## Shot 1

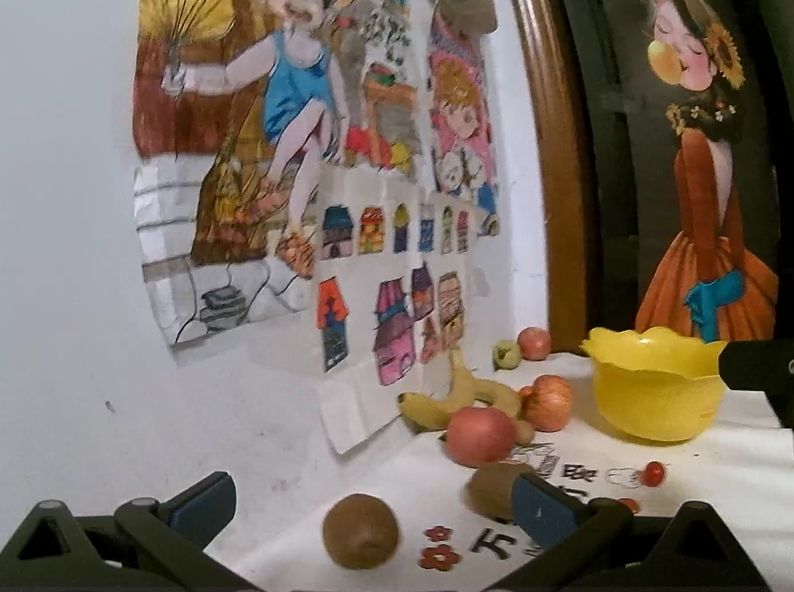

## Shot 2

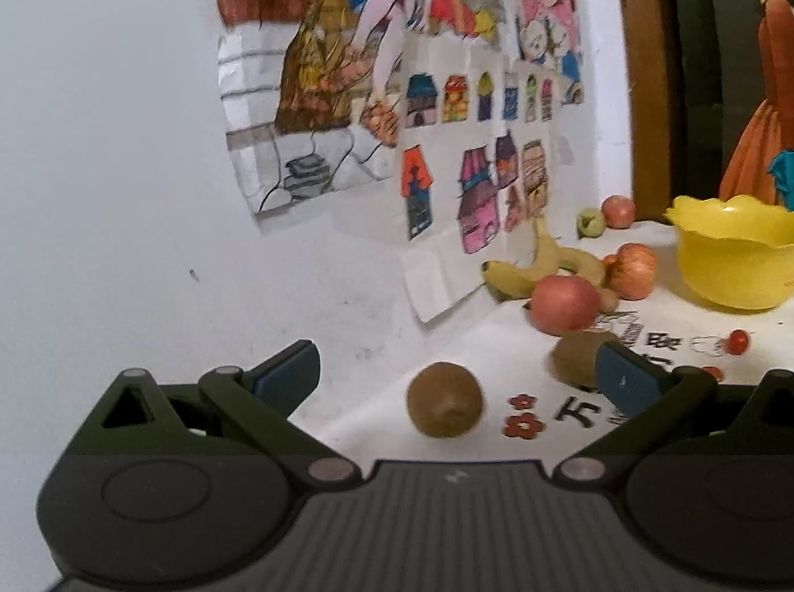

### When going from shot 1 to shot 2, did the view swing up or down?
down

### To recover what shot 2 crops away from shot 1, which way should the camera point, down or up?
up

